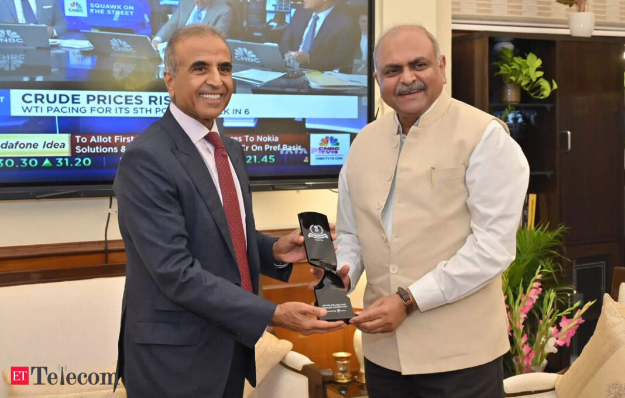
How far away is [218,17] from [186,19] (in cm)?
15

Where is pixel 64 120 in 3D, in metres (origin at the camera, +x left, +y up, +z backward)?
(1.04, 0.33, -2.96)

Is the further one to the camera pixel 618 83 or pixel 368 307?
pixel 618 83

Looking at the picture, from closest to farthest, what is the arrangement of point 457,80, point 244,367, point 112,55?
point 244,367
point 112,55
point 457,80

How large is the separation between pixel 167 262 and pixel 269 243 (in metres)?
0.51

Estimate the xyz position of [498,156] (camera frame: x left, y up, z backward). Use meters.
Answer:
(-0.49, 0.11, -1.86)

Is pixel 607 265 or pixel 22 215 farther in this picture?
pixel 607 265

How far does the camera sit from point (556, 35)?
431 centimetres

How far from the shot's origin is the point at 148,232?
1.69 metres

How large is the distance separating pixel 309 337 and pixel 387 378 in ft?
4.32

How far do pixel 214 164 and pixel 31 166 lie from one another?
140cm

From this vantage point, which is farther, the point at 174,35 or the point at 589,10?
the point at 589,10

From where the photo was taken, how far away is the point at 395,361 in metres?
1.93

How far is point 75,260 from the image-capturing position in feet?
10.2

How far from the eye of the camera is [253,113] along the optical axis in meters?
3.29

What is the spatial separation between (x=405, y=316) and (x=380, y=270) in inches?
6.7

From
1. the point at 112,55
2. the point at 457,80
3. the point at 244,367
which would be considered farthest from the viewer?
the point at 457,80

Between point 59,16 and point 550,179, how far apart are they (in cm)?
300

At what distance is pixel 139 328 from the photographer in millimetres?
1685

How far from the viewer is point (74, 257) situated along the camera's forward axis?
3.09m

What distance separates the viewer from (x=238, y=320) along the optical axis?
1.71 metres

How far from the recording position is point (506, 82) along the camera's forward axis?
4.25 meters

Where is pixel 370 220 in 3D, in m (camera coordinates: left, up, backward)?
(-0.17, -0.06, -2.02)
